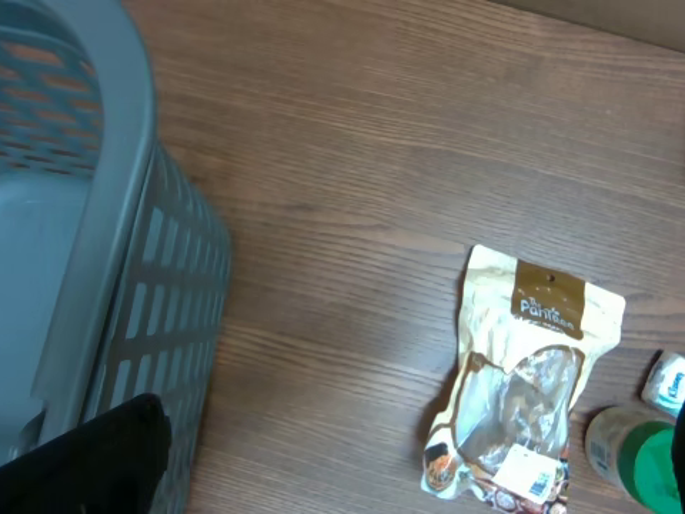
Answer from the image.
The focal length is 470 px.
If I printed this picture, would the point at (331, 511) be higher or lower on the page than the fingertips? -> lower
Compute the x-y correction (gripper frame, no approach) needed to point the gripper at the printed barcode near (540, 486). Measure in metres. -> right by 0.120, down by 0.270
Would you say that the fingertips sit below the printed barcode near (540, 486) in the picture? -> no
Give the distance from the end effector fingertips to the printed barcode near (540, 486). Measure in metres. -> 0.353
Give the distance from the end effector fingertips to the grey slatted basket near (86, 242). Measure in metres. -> 0.126
